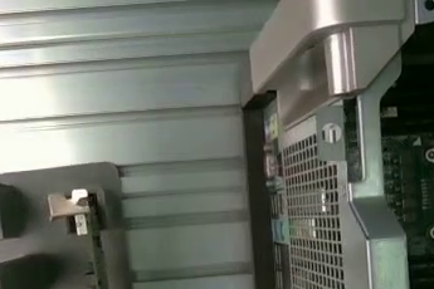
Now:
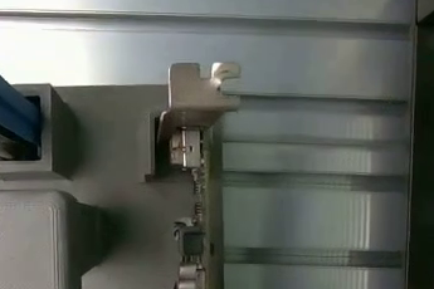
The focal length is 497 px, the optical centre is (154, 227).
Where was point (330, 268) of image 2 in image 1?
[207, 278]
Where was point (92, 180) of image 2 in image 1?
[34, 235]
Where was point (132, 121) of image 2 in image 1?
[58, 192]
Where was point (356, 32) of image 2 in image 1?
[207, 113]
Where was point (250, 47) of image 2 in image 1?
[135, 131]
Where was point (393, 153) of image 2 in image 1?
[241, 195]
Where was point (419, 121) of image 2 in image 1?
[251, 174]
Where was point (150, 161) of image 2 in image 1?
[66, 225]
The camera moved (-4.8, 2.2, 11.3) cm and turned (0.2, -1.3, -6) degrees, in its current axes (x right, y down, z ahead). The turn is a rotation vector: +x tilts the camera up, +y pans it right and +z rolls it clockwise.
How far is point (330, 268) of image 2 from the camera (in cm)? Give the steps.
Match in image 1: (207, 278)
Lens distortion: small
Corrected for the turn = (207, 278) rotated by (-0.2, 1.3, 6) degrees = (213, 286)
Shift in x = 213 - 330 = -117 px
Pixels from centre = 213 - 154 = 59 px
Depth = (focal length × move right - pixels from centre × move ahead) / shift = (497 × (-4.8) - 59 × 11.3) / (-117) = (-2385.6 - 666.7) / (-117) = -3052.3 / (-117) = 26.1 cm
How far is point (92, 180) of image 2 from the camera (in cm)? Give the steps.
Match in image 1: (34, 235)
Lens distortion: small
Corrected for the turn = (34, 235) rotated by (-0.2, 1.3, 6) degrees = (46, 225)
Shift in x = 46 - 92 = -46 px
Pixels from centre = 46 - 154 = -108 px
Depth = (focal length × move right - pixels from centre × move ahead) / shift = (497 × (-4.8) - (-108) × 11.3) / (-46) = (-2385.6 - (-1220.4)) / (-46) = -1165.2 / (-46) = 25.3 cm
